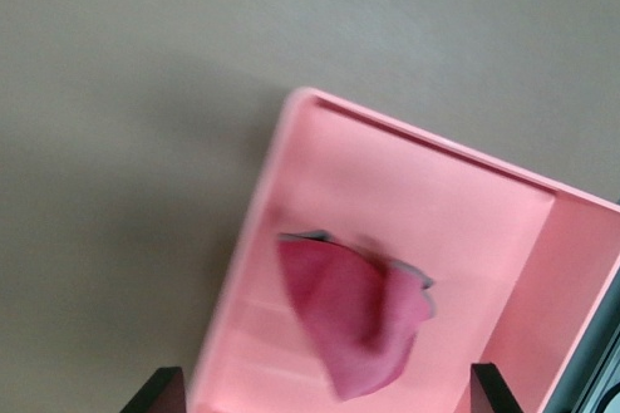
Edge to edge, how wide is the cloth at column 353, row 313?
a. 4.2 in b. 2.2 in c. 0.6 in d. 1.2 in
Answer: a
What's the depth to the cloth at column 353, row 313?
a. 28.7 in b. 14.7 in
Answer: b
